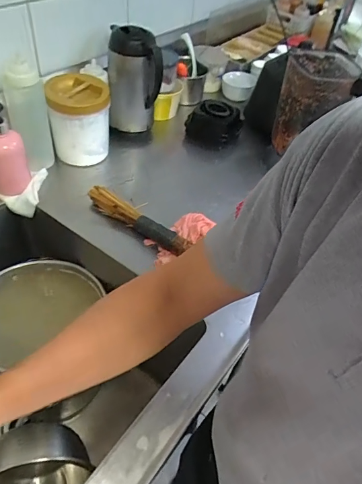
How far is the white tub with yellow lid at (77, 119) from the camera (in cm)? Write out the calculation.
Endpoints: (78, 72), (78, 167)
True size: about 22.3 cm
Size in pixels = 167 - 72 = 95 px
Focal length: about 380 px
Depth = focal length * true size / size in pixels = 380 * 22.3 / 95 = 89.2 cm
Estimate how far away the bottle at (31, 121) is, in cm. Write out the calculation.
Endpoints: (16, 56), (36, 171)
True size: about 25.3 cm
Size in pixels = sqrt((36 - 16)^2 + (171 - 56)^2) = 117 px
Depth = focal length * true size / size in pixels = 380 * 25.3 / 117 = 82.2 cm
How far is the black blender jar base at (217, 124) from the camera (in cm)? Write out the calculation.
Endpoints: (184, 124), (243, 124)
True size: about 16.7 cm
Size in pixels = 243 - 184 = 59 px
Depth = focal length * true size / size in pixels = 380 * 16.7 / 59 = 107.6 cm
